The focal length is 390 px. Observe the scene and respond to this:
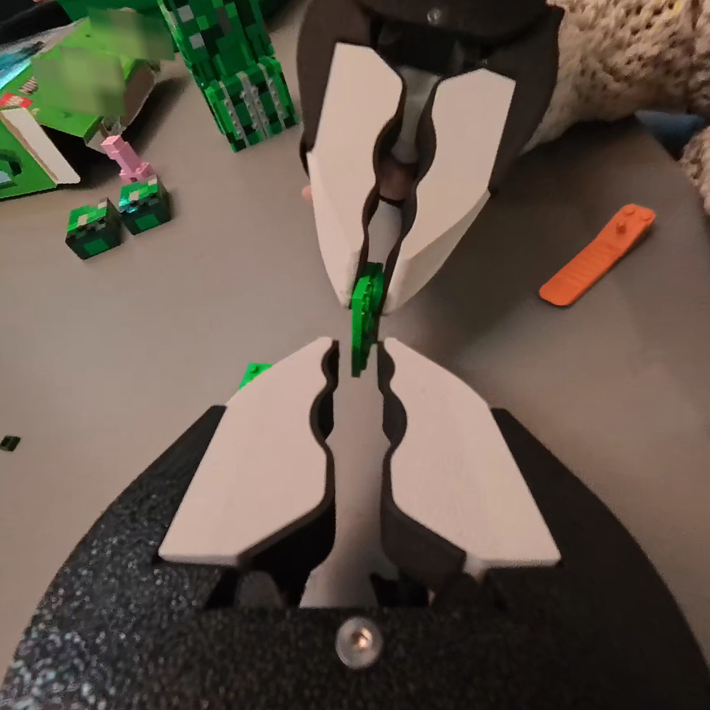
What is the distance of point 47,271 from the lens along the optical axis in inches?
12.27

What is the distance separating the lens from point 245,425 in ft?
0.291

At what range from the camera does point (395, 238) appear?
0.247 metres

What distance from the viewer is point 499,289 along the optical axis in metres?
0.205

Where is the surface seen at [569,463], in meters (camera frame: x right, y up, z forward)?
(0.082, -0.042, 0.148)

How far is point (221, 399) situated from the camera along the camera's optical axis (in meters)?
0.202

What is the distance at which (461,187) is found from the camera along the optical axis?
13.7cm

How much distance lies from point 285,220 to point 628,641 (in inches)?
11.05

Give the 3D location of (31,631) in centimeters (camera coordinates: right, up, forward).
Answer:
(-4.4, -3.8, 5.2)

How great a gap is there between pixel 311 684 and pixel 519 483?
0.164 ft

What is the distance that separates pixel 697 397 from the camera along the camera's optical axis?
6.00 inches

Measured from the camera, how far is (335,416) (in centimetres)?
18.2

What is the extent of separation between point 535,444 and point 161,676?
7.6cm

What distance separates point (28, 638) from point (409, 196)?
144 mm

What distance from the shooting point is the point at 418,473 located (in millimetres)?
77

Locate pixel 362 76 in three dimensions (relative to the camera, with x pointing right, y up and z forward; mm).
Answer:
(3, 98, 142)

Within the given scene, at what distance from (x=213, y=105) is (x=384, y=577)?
1.207 ft

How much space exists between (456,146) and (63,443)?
0.770ft
